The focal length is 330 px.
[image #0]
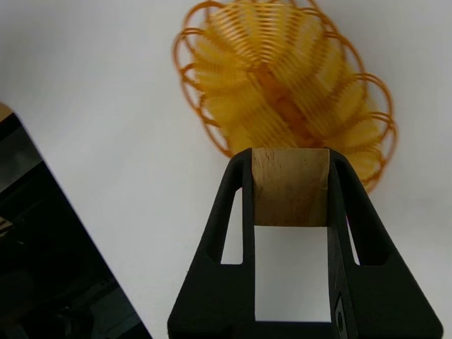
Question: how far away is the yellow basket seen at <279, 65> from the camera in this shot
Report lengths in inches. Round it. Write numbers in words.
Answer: eleven inches

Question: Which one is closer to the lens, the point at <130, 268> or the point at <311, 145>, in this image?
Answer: the point at <311, 145>

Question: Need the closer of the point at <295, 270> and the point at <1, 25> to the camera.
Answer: the point at <295, 270>

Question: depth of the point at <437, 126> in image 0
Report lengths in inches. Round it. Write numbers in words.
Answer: ten inches

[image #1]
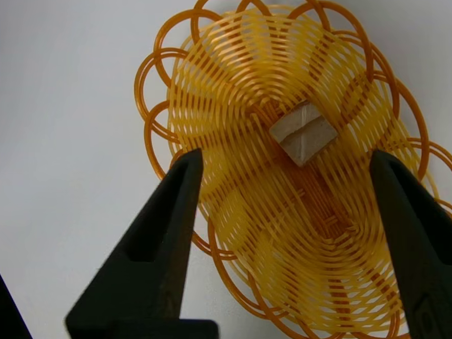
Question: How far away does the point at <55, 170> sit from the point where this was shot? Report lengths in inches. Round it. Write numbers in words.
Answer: nine inches

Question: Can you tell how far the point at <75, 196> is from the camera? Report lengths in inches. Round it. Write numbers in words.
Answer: nine inches

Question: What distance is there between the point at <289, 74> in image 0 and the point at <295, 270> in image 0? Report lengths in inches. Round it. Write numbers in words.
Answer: six inches

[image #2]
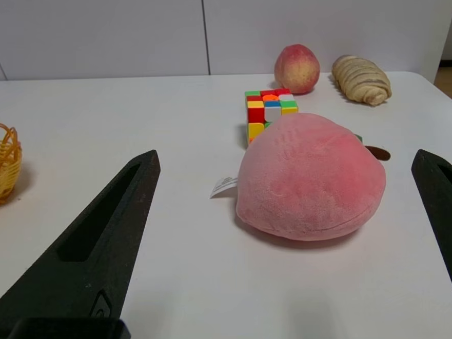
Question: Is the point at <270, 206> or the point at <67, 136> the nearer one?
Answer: the point at <270, 206>

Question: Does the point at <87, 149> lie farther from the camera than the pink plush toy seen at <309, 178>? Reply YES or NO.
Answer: YES

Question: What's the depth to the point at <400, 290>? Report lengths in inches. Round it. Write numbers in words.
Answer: nine inches

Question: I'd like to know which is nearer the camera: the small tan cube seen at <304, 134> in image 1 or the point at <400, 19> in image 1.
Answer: the small tan cube seen at <304, 134> in image 1

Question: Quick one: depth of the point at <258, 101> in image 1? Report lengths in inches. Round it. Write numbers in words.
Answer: eight inches

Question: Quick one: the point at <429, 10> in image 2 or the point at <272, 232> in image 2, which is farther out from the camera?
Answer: the point at <429, 10> in image 2

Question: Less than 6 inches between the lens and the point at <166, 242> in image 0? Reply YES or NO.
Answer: NO

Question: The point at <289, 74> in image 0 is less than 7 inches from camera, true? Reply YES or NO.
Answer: NO

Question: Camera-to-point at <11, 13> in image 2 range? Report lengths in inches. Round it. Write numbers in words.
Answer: twenty-five inches

